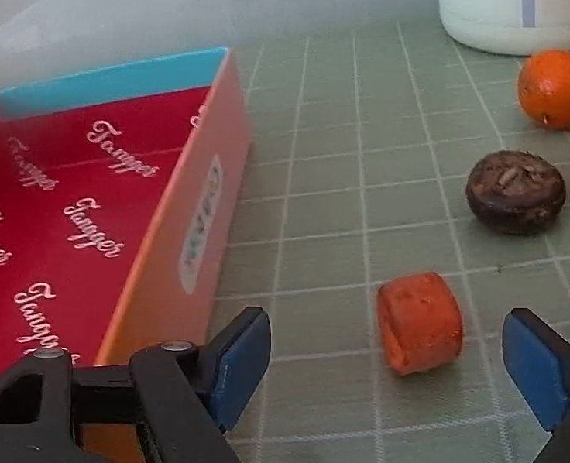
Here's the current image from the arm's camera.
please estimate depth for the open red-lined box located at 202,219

It's about 22.0 cm away.

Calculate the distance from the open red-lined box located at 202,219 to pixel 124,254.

Approximately 6.4 cm.

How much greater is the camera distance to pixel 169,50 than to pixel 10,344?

28.7 cm, approximately.

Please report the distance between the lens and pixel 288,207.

I'd say 27.1 cm.

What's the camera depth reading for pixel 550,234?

Approximately 21.9 cm.

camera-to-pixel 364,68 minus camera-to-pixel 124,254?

Around 12.4 cm, I think.

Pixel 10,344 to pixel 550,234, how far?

They're about 23.2 cm apart.

